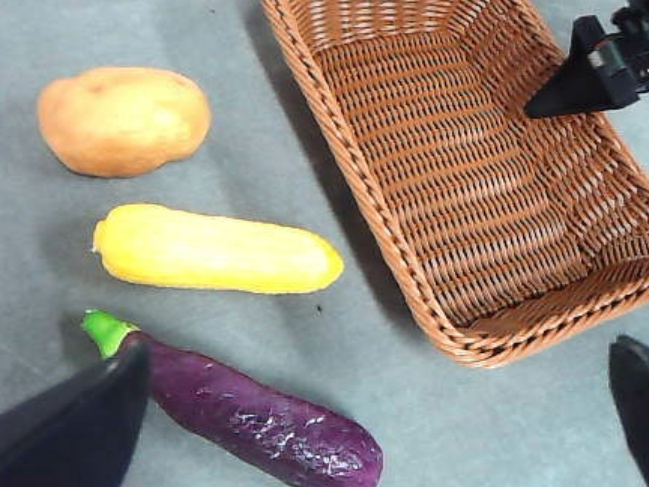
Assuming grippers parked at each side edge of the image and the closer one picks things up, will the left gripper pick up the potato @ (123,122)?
yes
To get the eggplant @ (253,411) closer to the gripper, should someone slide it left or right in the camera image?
right
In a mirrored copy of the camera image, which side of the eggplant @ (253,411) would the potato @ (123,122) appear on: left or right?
right
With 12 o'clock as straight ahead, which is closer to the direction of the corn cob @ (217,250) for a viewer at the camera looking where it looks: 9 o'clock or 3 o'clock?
9 o'clock
